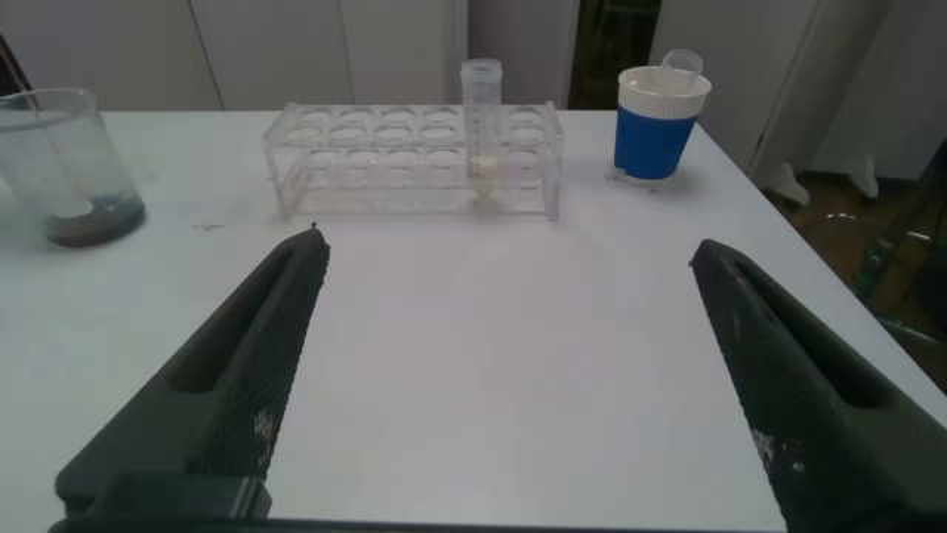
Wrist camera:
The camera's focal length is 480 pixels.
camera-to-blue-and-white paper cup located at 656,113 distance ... 0.406 m
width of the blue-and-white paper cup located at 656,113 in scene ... 0.063 m
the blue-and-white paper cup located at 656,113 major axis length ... 0.100 m
